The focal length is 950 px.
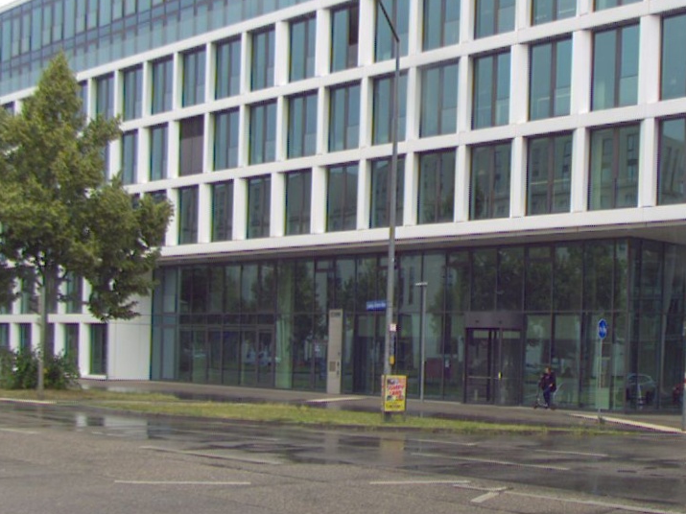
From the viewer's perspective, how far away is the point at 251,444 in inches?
649

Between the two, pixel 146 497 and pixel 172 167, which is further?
pixel 172 167

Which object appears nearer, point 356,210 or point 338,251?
point 356,210

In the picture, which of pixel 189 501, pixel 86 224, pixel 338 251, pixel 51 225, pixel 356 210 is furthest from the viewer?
pixel 338 251

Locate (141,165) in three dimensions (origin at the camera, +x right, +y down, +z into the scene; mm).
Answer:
(-10816, -4640, 52629)

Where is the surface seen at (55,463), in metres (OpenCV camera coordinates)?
(-3.78, 2.61, 12.46)

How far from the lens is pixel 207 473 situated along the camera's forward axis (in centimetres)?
1169

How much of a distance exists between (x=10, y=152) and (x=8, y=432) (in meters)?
19.3

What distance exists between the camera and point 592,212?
33593 millimetres

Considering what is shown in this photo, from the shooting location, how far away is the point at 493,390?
3826cm

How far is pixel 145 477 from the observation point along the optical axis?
11.3 meters

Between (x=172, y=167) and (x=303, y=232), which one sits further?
(x=172, y=167)

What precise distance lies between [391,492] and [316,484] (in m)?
0.97

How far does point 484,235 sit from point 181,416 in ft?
54.3

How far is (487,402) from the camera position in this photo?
37375mm

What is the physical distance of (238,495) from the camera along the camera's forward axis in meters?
9.90

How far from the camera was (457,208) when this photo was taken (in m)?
37.8

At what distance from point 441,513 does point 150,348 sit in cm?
4727

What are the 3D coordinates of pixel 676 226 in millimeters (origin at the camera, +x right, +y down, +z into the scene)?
(11574, -1015, 32834)

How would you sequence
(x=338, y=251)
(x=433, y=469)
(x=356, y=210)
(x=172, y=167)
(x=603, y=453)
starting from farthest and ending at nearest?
1. (x=172, y=167)
2. (x=338, y=251)
3. (x=356, y=210)
4. (x=603, y=453)
5. (x=433, y=469)

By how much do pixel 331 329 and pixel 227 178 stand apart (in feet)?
31.5

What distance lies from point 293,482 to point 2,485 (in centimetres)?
321

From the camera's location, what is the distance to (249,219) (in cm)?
4712
